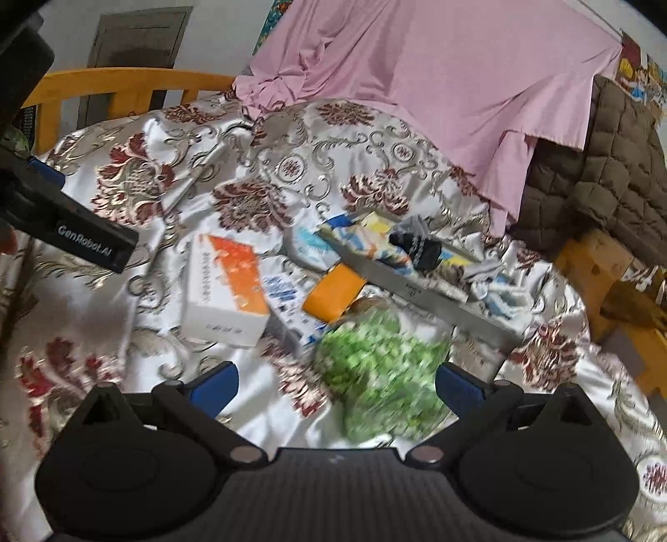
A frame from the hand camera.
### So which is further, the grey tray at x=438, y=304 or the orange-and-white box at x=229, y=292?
grey tray

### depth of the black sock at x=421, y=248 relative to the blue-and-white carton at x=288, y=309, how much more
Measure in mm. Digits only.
146

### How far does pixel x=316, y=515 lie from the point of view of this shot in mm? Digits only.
40

